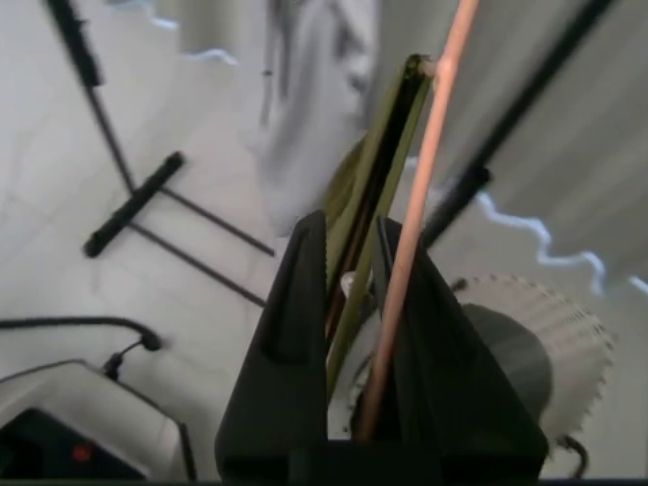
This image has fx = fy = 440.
Please determine whether the spot at (533,220) is closer to the camera than the spot at (169,290). Yes or no? no
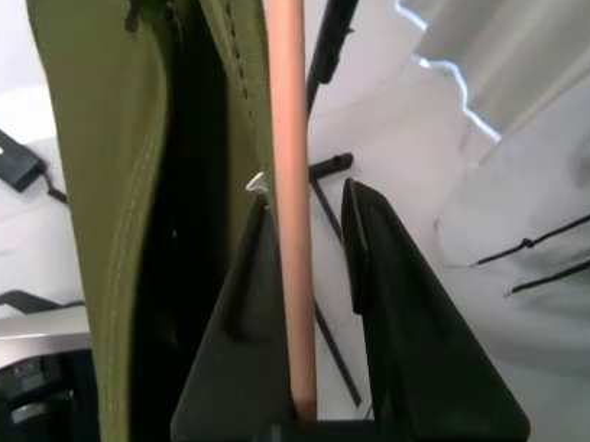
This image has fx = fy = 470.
Please determine whether the spot at (415,77) is closer to the camera than the spot at (561,188). Yes or no? no
